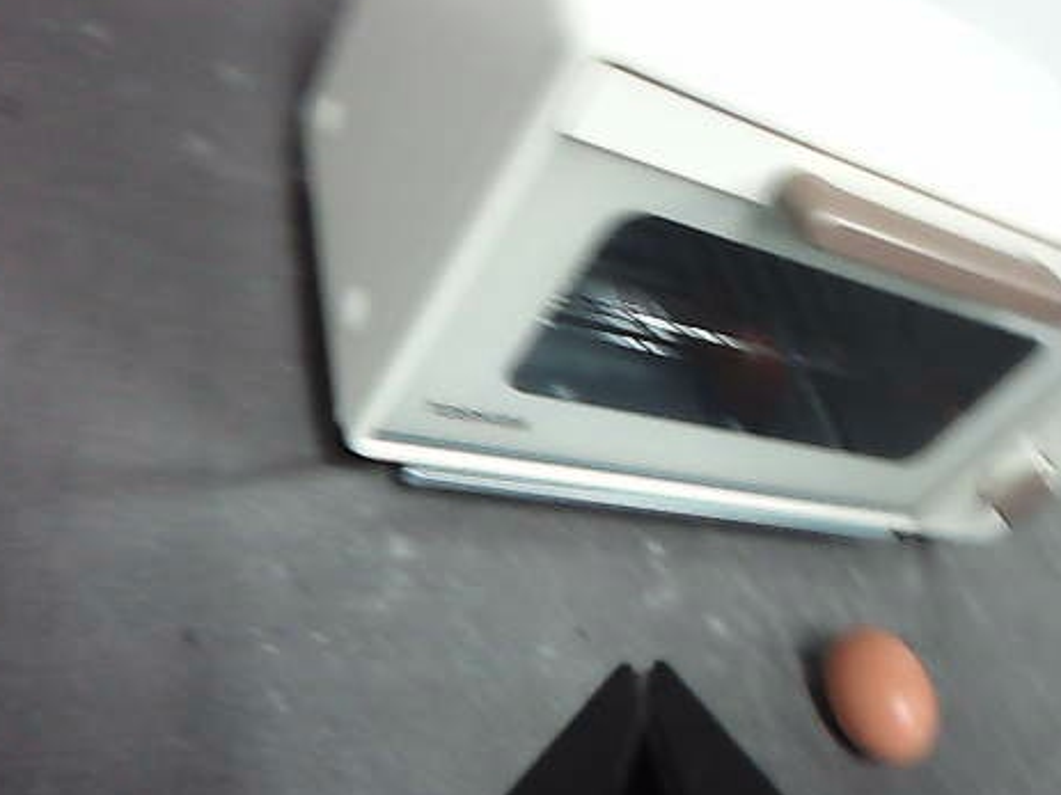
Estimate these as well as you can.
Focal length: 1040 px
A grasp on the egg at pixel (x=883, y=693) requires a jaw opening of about 1.9 inches.
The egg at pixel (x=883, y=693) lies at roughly 17.6 inches from the camera.
